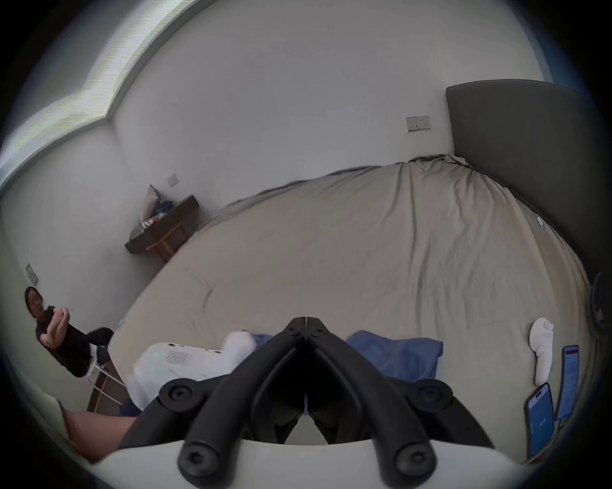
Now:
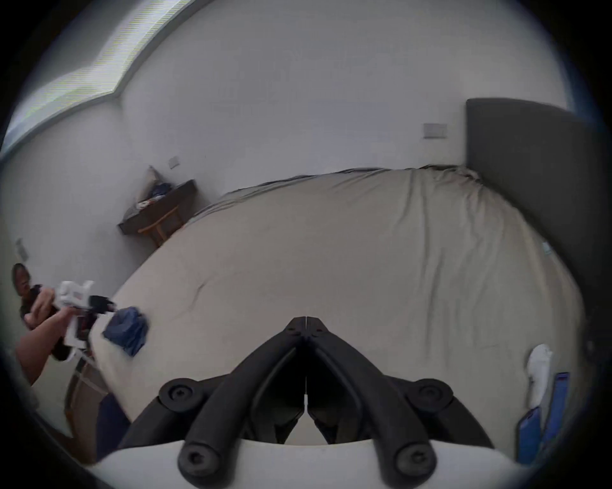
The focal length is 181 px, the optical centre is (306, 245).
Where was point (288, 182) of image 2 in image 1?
[283, 189]
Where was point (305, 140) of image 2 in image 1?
[295, 147]
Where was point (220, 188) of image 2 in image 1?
[219, 201]
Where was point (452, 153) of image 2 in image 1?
[438, 143]
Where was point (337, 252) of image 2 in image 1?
[330, 250]
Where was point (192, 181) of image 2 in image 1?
[193, 197]
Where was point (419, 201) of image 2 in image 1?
[408, 193]
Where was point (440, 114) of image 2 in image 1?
[422, 105]
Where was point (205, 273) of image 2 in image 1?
[211, 281]
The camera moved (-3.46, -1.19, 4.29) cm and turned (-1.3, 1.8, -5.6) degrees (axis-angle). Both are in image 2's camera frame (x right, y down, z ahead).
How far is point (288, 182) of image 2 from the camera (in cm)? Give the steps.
Same point in image 1: (283, 189)
Lens distortion: small
Corrected for the turn = (283, 189) rotated by (1.3, -1.8, 5.6) degrees = (283, 182)
Disparity in x = 283 − 288 = -5 px, too small to triangulate
Depth ≈ 120.4 cm
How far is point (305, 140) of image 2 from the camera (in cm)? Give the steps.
Same point in image 1: (295, 147)
Lens distortion: too large to triangulate
Depth ≈ 108.3 cm
